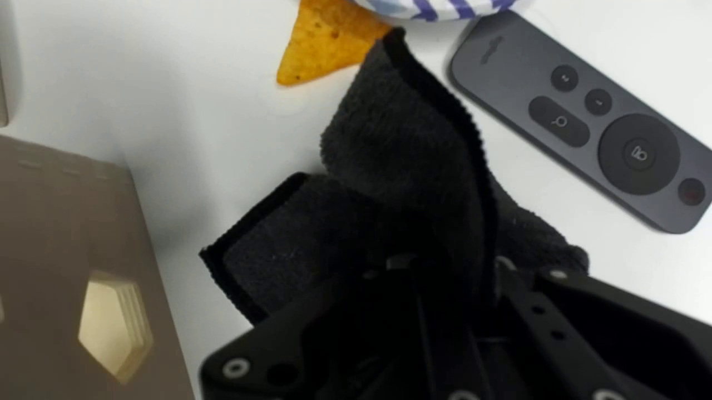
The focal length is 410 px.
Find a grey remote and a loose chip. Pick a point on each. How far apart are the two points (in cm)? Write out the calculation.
Grey remote: at (578, 116), depth ≈ 19.7 cm
Loose chip: at (328, 41), depth ≈ 19.9 cm
Offset in the image plane ≈ 12.6 cm
Depth offset = 19.9 − 19.7 = 0.2 cm
Straight-line distance = √(offset in the image plane² + depth offset²) = √(12.6² + 0.2²) = 12.6 cm
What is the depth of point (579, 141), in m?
0.196
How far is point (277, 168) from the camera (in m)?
0.198
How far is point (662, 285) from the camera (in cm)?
19.9
